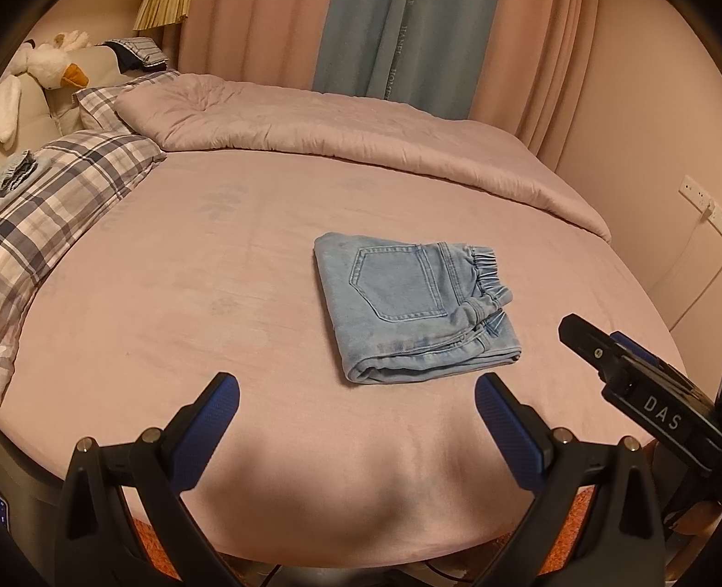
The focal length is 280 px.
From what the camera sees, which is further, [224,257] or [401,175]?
[401,175]

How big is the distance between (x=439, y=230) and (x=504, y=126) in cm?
124.7

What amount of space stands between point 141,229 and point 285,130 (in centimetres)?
43.4

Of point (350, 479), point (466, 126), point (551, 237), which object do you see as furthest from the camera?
point (466, 126)

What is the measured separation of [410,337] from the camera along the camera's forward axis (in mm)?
245

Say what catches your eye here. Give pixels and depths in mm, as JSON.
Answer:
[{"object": "pants", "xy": [415, 307], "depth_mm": 271}, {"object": "bed", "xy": [176, 293], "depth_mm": 275}]

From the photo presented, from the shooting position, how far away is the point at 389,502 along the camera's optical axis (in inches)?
6.78

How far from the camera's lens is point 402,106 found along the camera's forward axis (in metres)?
1.075

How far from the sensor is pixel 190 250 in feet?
1.076

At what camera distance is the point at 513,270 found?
1.348 feet

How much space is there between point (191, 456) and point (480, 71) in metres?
1.615

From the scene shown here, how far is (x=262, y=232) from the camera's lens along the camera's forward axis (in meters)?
0.379

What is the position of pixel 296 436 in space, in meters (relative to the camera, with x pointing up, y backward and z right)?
(-0.113, -0.199, -0.051)

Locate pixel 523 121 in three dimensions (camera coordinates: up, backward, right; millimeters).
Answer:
(954, -1153, 901)

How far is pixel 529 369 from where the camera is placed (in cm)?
27.2

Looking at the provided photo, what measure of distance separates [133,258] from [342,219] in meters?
0.329

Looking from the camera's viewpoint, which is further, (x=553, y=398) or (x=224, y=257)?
(x=224, y=257)

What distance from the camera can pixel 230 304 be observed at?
281 mm
